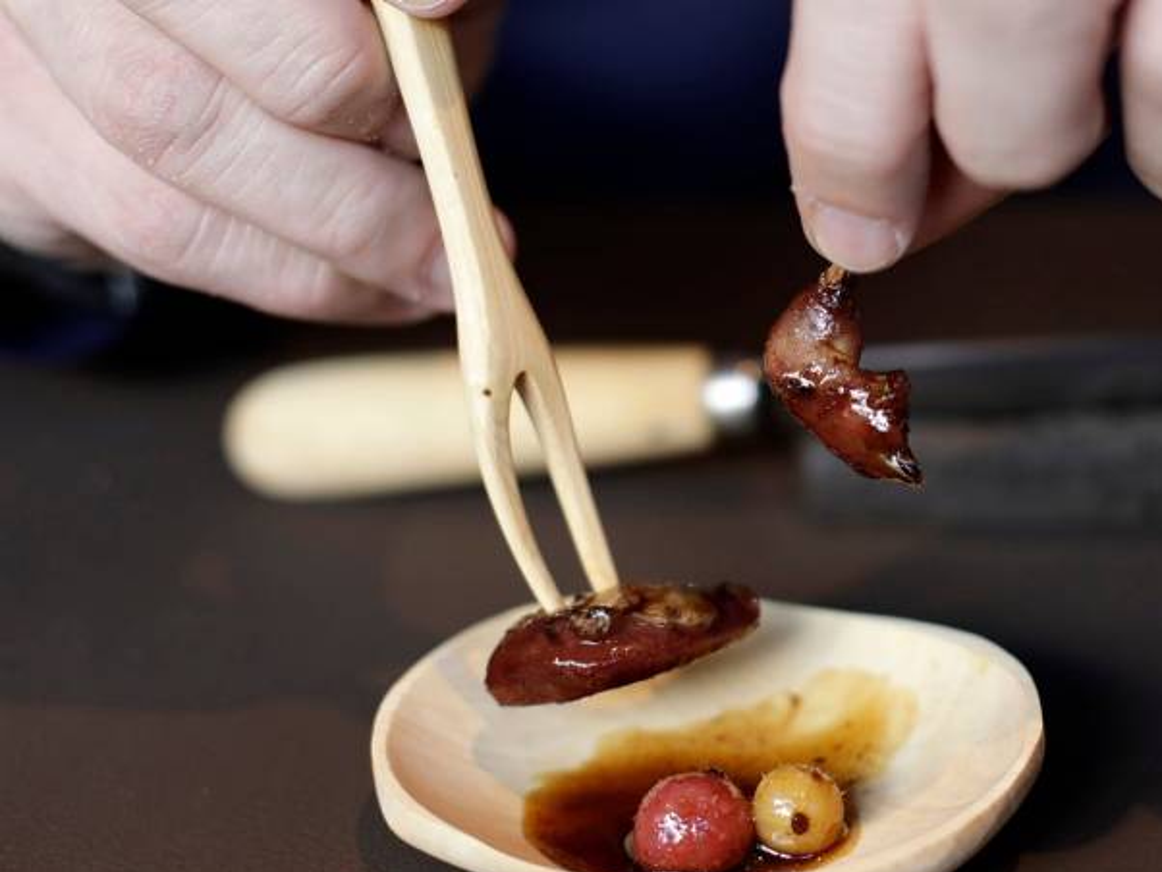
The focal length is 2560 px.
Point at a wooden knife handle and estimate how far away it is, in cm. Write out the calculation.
Pixel: (431, 417)
Opposite edges: (222, 440), (701, 398)
Span in the image = √((701 - 222)² + (440 - 398)²) = 481 px
True span ≈ 7.8 cm
Distance = focal length × true span / span in the image = 2560 × 7.8 / 481 = 41.5 cm
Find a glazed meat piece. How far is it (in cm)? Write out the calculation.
Pixel: (614, 639)
Opposite edges: (487, 676), (757, 600)
Span in the image = √((757 - 487)² + (676 - 600)²) = 280 px
True span ≈ 3.6 cm
Distance = focal length × true span / span in the image = 2560 × 3.6 / 280 = 32.9 cm
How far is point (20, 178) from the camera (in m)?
0.38
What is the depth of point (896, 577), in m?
0.39
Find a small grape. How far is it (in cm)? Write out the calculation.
Pixel: (691, 826)
Opposite edges: (632, 840), (751, 813)
Span in the image = √((751 - 632)² + (840 - 813)²) = 122 px
True span ≈ 1.5 cm
Distance = focal length × true span / span in the image = 2560 × 1.5 / 122 = 31.5 cm
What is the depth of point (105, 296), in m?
0.46
